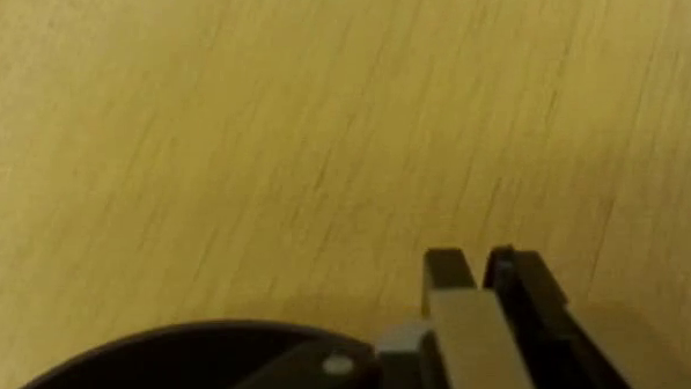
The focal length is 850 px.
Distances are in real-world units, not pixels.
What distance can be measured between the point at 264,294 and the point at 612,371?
0.163 meters

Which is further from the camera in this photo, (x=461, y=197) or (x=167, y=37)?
(x=167, y=37)

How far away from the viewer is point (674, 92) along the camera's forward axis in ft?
0.903

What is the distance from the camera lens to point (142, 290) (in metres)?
0.277

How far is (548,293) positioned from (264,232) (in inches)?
5.54

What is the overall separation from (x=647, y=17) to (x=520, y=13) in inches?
1.64

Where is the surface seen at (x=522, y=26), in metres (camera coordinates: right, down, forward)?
(0.060, -0.058, 0.291)

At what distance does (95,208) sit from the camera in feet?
0.950

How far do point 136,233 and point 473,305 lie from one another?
0.564 ft

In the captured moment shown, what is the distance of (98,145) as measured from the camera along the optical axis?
11.75 inches

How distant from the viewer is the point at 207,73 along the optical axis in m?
0.303

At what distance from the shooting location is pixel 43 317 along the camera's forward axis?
0.278m

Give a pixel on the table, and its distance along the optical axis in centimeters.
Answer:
(307, 92), 29.4 centimeters

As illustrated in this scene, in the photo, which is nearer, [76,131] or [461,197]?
[461,197]

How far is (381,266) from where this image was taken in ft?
0.880

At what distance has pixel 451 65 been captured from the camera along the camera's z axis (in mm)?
290

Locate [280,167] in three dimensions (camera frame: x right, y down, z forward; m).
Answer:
(-0.022, -0.009, 0.285)
